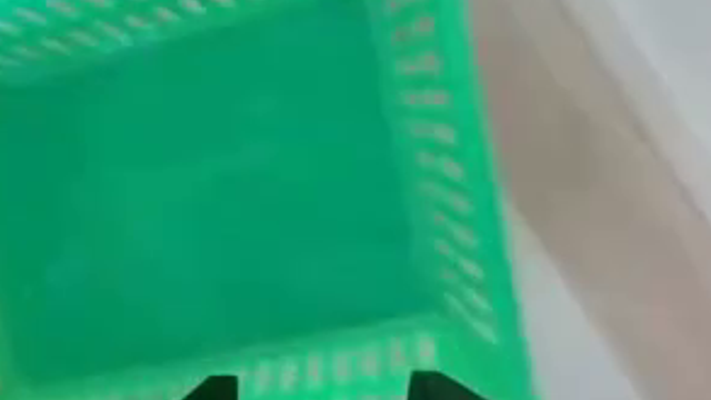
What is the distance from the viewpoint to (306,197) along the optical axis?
20.2 cm

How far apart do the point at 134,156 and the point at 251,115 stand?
0.107 feet

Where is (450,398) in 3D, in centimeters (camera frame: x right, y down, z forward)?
(1.1, 2.4, 9.6)

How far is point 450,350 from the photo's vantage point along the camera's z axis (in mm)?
197

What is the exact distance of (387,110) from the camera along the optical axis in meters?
0.198

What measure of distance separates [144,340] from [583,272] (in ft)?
0.382

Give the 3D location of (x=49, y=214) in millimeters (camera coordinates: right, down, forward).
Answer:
(-83, 4, 205)

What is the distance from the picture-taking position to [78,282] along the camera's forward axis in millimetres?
208

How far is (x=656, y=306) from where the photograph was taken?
20.7cm

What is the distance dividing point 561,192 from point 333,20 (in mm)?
70

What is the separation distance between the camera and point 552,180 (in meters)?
0.202

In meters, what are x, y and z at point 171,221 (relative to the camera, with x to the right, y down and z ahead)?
(-0.049, 0.006, 0.204)

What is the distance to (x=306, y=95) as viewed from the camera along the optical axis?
0.198 m

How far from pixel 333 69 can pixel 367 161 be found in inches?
0.95

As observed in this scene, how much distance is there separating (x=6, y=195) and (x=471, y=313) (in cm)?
12.6

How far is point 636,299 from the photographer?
20.7 cm

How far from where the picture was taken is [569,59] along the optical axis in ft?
0.649

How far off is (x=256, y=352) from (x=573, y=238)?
0.086 metres
